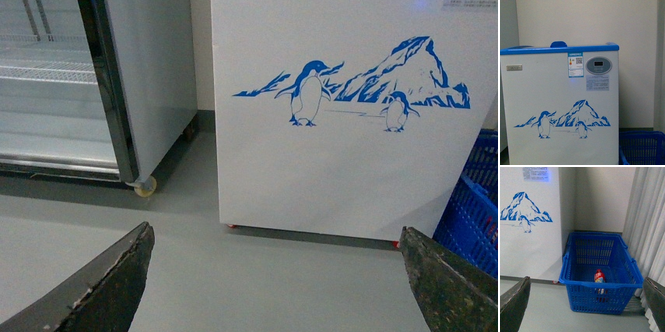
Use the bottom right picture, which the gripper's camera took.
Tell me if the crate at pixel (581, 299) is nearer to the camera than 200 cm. yes
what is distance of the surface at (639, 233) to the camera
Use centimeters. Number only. 76.9
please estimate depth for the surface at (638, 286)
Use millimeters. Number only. 534
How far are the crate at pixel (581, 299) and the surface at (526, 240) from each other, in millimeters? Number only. 388
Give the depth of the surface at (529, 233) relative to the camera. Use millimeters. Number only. 631
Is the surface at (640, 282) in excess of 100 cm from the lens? no
